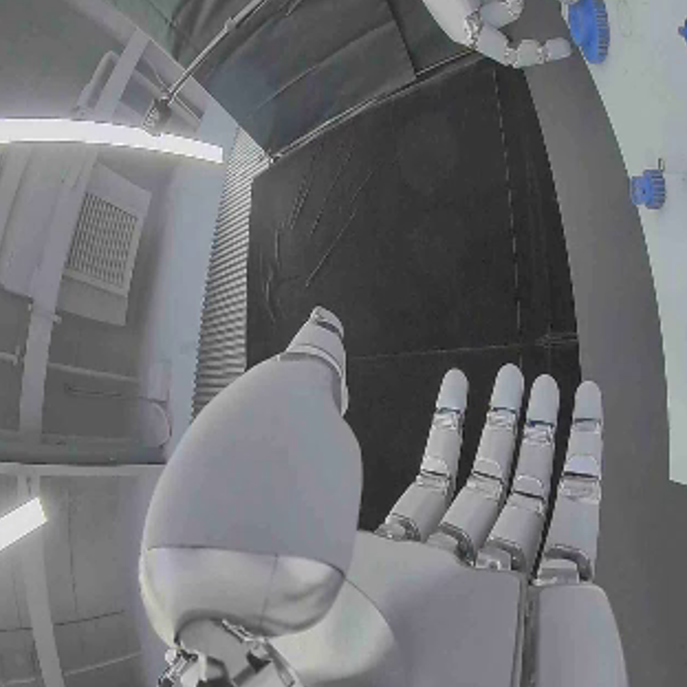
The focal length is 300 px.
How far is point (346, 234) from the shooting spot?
109.5 cm

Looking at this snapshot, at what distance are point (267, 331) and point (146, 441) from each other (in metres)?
1.41

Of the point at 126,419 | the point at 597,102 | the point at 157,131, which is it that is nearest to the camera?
the point at 597,102

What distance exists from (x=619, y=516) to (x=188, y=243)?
2.28 m

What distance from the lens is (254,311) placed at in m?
1.42

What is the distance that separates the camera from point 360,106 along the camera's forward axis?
113.0 cm

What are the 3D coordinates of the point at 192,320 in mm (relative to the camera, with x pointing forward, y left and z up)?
(1750, 944, 125)

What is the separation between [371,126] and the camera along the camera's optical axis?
3.517ft

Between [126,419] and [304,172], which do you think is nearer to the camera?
[304,172]

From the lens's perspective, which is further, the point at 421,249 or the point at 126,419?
the point at 126,419

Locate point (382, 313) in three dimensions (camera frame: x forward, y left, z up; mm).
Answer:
(968, -124, 79)

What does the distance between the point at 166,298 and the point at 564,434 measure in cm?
234.0

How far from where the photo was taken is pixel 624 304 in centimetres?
25.5

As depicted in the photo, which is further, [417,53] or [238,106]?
[238,106]

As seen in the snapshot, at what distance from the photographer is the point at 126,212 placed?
174.4 cm

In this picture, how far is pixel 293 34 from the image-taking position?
0.92 meters

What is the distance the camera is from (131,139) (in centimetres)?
113.5

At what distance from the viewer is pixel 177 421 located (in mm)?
1753

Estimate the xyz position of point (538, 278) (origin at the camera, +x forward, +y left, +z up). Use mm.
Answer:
(661, -495, 141)

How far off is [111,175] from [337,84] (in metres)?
1.61

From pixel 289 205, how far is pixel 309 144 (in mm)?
253

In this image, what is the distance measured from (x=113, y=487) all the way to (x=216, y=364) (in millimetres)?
1296

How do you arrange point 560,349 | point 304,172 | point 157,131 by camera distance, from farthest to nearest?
1. point 304,172
2. point 157,131
3. point 560,349
